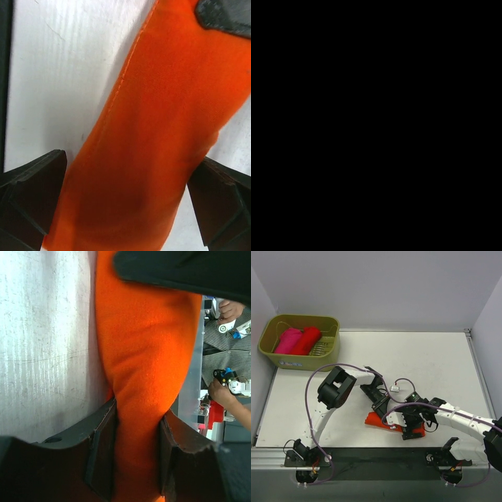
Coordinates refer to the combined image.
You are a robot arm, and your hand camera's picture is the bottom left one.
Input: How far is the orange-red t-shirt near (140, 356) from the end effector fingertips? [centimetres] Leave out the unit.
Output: 4.7
